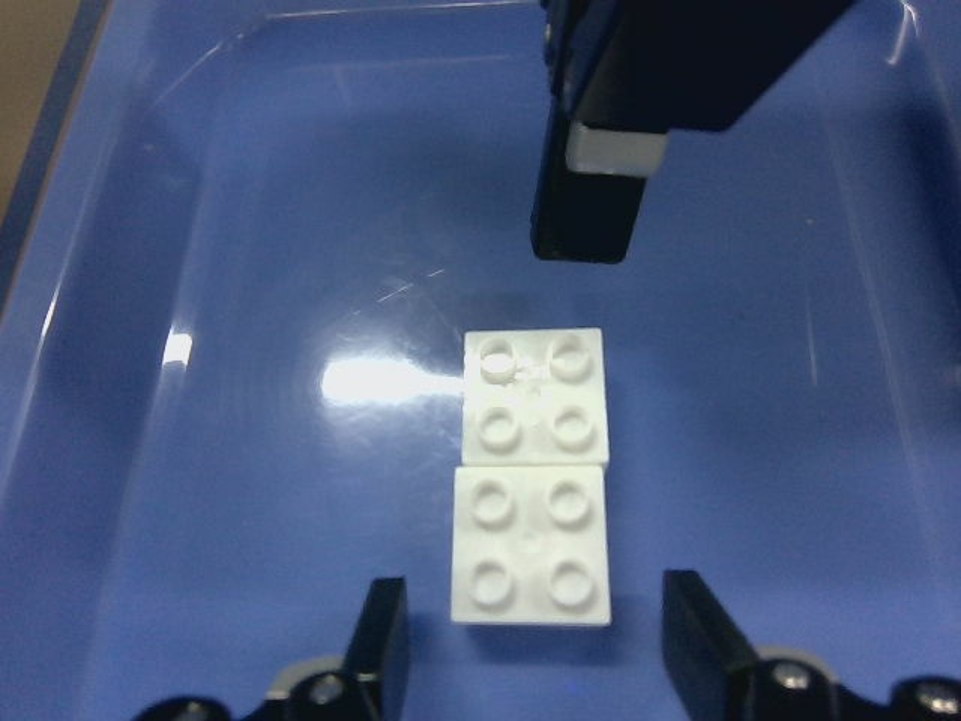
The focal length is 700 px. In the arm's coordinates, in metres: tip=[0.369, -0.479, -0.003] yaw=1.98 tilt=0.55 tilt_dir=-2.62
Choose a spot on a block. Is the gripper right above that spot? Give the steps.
Block: at (529, 564)
Spot straight below the gripper: (535, 613)
Error right in the picture: about 0.000 m
Error up in the picture: about 0.007 m
Picture right, in the arm's axes = (cos(yaw), sin(yaw)) = (cos(1.98), sin(1.98)) = (-0.398, 0.917)
Picture up, in the arm's axes = (-sin(yaw), cos(yaw)) = (-0.917, -0.398)
Move = error right * picture right + error up * picture up = 0.000 * (-0.398, 0.917) + 0.007 * (-0.917, -0.398) = (-0.006, -0.003) m
New position = tip + move = (0.369, -0.479) + (-0.006, -0.003) = (0.363, -0.482) m
Distance to move = sqrt((-0.006)^2 + (-0.003)^2) = 0.007 m
Lined up (within 0.02 m)? 0.007 < 0.02, so yes
